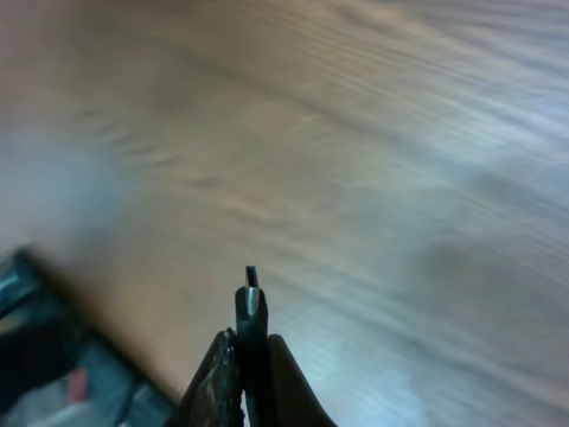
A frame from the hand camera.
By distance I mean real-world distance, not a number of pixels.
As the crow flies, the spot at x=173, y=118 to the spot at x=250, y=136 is 8.4 cm.
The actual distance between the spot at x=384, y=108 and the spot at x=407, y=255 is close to 9.6 cm.
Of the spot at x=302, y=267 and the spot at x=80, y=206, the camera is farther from the spot at x=80, y=206.
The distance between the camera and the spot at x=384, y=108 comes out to 25.3 cm.
